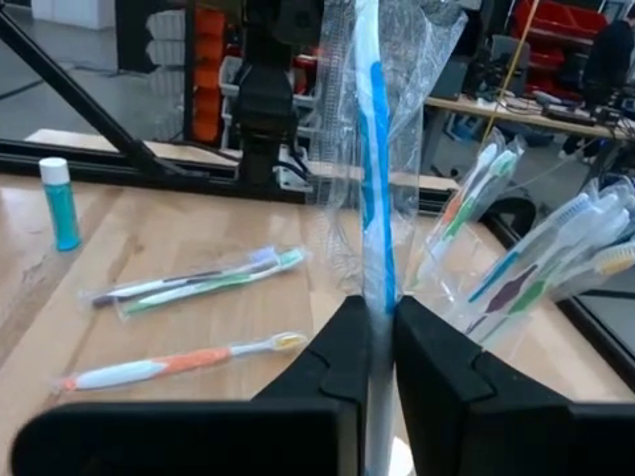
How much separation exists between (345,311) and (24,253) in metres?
0.449

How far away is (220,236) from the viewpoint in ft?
1.697

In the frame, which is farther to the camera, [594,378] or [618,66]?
[618,66]

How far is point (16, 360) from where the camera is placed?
32.1cm

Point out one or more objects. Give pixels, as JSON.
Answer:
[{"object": "clear wrapper", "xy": [372, 158]}]

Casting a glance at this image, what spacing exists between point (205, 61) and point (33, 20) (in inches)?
145.55

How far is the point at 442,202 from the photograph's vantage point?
0.682m

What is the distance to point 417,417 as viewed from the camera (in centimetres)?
7.9

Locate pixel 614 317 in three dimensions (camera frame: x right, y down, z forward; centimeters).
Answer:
(147.3, 39.6, 203.2)

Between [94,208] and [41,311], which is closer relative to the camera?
[41,311]

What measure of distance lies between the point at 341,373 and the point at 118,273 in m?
0.415

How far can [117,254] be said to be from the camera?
45.4cm

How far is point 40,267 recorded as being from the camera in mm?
417

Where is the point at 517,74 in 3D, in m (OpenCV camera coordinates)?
(1.328, -1.082, 2.757)

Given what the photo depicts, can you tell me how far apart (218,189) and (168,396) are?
0.344 meters

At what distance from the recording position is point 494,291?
334 millimetres

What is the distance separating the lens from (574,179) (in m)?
3.578

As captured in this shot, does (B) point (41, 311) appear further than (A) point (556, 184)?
No
